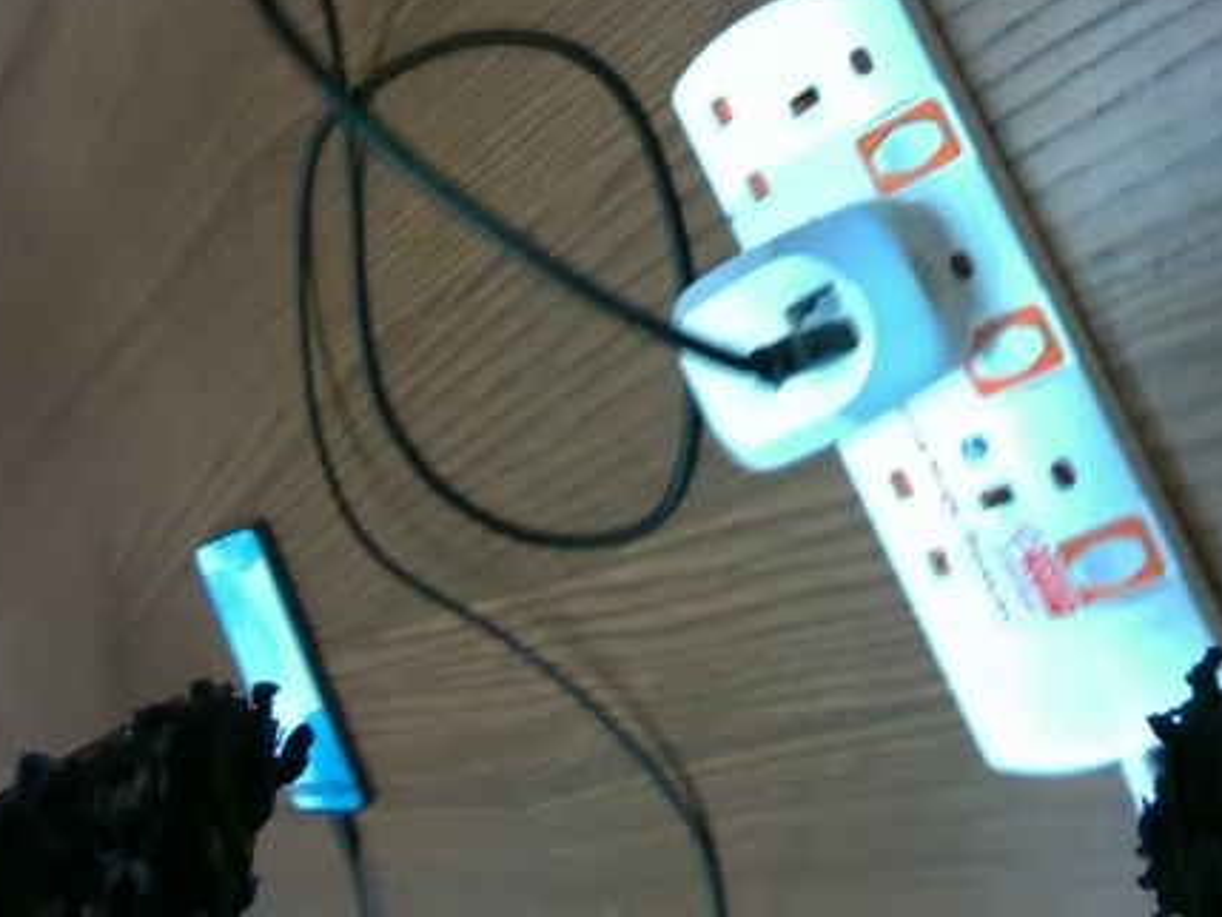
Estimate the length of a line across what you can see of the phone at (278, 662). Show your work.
Real span ≈ 16.0 cm
Opposite edges: (227, 533), (339, 813)
Span in pixels = sqrt((339 - 227)^2 + (813 - 533)^2) = 302 px
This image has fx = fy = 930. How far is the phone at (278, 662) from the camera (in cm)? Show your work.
Distance = focal length * real span / span in pixels = 930 * 16.0 / 302 = 49.3 cm
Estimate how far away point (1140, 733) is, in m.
0.22
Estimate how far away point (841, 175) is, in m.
0.23
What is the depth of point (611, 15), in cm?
29.1
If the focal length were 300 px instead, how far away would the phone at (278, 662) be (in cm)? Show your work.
Distance = focal length * real span / span in pixels = 300 * 16.0 / 302 = 15.9 cm
